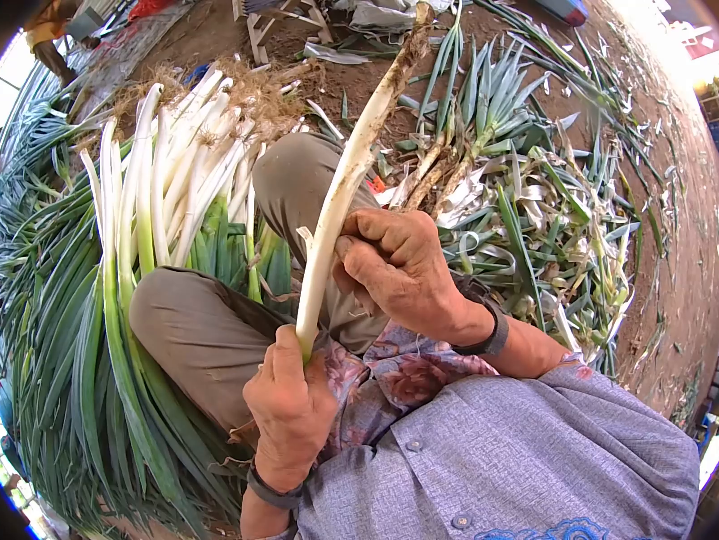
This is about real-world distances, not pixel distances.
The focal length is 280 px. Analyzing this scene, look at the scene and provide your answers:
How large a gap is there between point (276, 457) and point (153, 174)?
44.4 cm

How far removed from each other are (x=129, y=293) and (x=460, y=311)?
425mm

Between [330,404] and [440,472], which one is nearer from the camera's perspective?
[440,472]

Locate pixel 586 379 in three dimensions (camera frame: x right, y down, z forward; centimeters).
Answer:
(22.0, 10.6, 18.6)

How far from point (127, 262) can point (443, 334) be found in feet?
1.396

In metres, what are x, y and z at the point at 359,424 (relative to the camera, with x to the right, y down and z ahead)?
(-0.001, 0.162, 0.259)

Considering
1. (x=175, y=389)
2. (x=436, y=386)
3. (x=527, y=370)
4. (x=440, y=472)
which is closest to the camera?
(x=440, y=472)

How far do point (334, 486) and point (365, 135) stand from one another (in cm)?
28.5

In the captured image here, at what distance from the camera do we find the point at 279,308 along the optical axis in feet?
1.950

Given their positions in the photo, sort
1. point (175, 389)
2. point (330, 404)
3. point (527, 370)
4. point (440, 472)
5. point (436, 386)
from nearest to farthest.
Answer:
point (440, 472)
point (330, 404)
point (527, 370)
point (436, 386)
point (175, 389)

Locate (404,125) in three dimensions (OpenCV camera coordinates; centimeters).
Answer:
(12.4, -41.0, 70.1)

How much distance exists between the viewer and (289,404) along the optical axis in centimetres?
17.5

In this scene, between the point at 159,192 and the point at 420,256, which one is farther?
the point at 159,192

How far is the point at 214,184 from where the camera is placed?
441 mm

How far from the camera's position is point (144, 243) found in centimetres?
34.3

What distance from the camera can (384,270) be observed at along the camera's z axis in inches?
6.70

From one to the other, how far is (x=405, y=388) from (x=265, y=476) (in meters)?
0.172

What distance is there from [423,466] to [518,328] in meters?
0.153

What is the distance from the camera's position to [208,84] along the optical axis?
467 millimetres

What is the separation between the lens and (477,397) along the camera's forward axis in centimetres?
22.0

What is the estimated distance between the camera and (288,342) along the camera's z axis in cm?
20.7

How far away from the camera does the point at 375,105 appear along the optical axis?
160 millimetres

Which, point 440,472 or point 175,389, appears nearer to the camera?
point 440,472
